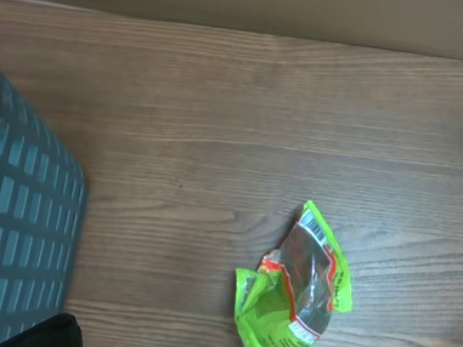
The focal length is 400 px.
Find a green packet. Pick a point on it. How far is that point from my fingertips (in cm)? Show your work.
Where the fingertips would meet: pixel (280, 337), depth ≈ 9.5 cm
Green packet: pixel (291, 294), depth ≈ 40.7 cm
Ahead = object depth - fingertip depth = 40.7 - 9.5 = 31.2 cm
Right of the fingertips ≈ 0.8 cm
Down from the fingertips ≈ 6.6 cm
Distance = sqrt(ahead^2 + right^2 + down^2) = sqrt(31.2^2 + 0.8^2 + 6.6^2) = 31.9 cm
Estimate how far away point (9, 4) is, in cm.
54.0
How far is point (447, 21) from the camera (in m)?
0.497
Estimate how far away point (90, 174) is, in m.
0.487
